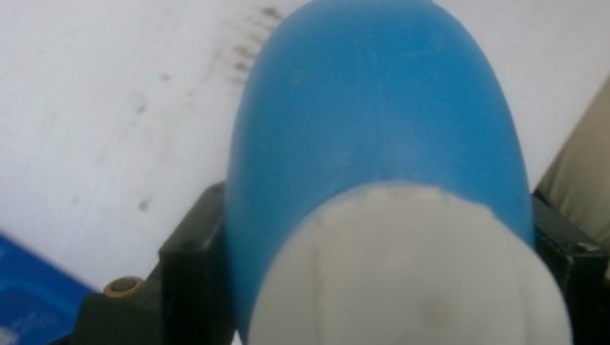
Operator: With the white cap located at column 409, row 313 as zero, what's the depth of pixel column 543, row 152?
A: 10.0 in
B: 5.5 in
C: 33.1 in
D: 18.2 in
Robot: A
Operator: With pixel column 121, row 315 as zero, what's the depth of pixel column 472, row 22?
A: 18.5 in
B: 9.3 in
C: 36.7 in
Robot: B
Operator: With pixel column 37, row 8 as zero, what's the depth of pixel column 593, row 232?
A: 2.7 in
B: 4.7 in
Robot: B
